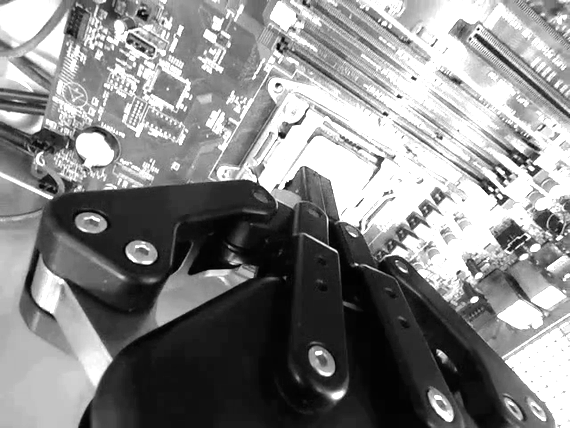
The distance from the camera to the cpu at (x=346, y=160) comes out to 18.6 centimetres.
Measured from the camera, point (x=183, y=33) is 16.2 centimetres away.
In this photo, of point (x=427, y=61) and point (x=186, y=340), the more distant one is point (x=427, y=61).
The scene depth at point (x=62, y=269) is 7.2 centimetres.
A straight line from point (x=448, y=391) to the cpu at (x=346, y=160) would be 13.1 centimetres long.
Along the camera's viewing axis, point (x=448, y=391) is 7.1 centimetres out.
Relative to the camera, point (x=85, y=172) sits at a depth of 20.2 centimetres.
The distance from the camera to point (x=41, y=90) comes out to 19.3 centimetres.
